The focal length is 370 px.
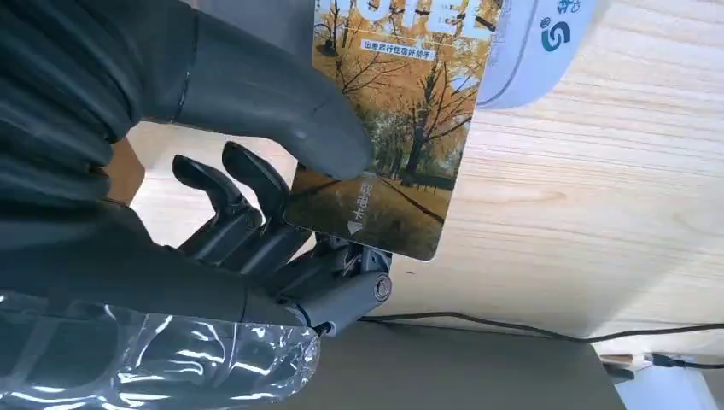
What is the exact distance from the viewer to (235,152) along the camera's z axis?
0.496ft

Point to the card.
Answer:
[401,128]

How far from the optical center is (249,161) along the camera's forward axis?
15.1 centimetres
